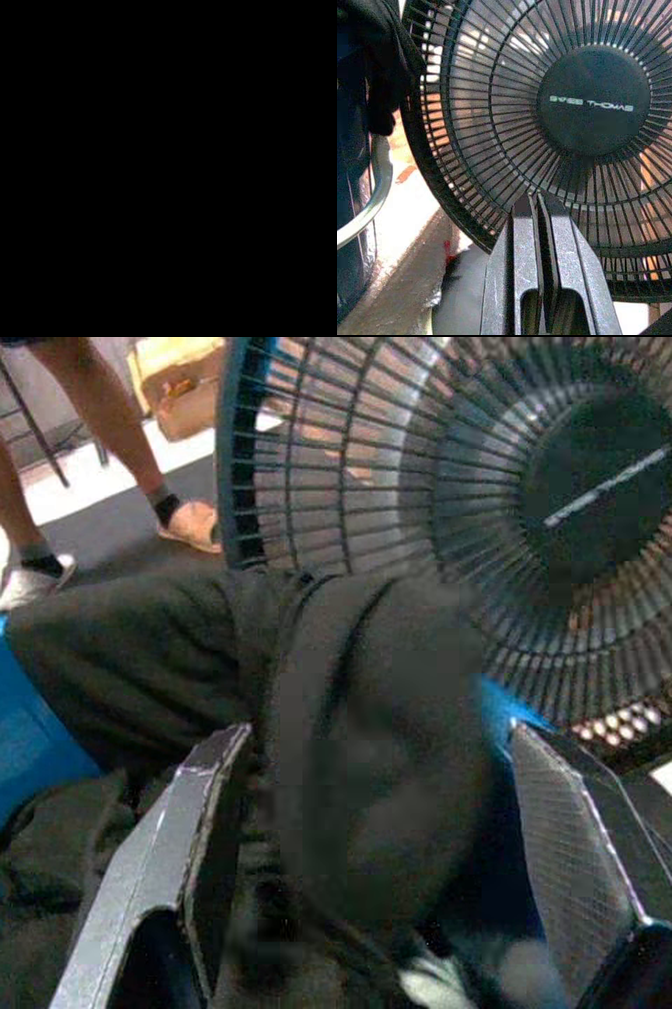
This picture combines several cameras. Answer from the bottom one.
Need depth of the point at (196, 704) from the camera. Answer: Roughly 24.5 centimeters
i need the depth for the point at (140, 691) Answer: Roughly 24.5 centimeters
Give me the depth of the point at (485, 469). Answer: Roughly 27.5 centimeters
From the camera, how far is the point at (101, 968)? Answer: Roughly 6.3 centimeters
What distance is the point at (34, 686) from the camera at? Answer: Roughly 24.7 centimeters
